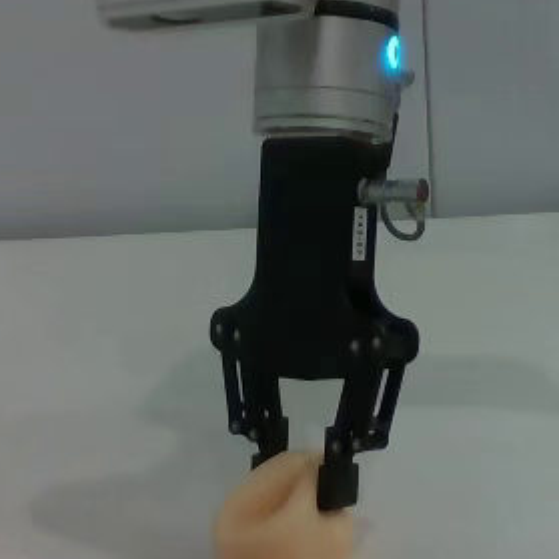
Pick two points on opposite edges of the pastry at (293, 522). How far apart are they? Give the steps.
Real size ≈ 5.6 cm
Edges: (215, 522), (353, 522)
Apparent size = 353 − 215 = 138 px
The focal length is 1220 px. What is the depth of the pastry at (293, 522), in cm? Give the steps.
Distance = focal length × real size / apparent size = 1220 × 5.6 / 138 = 49.5 cm
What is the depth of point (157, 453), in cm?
59.5
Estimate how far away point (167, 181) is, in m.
0.896
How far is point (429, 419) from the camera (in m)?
0.607
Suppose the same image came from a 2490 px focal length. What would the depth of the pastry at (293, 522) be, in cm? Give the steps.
Distance = focal length × real size / apparent size = 2490 × 5.6 / 138 = 101.0 cm
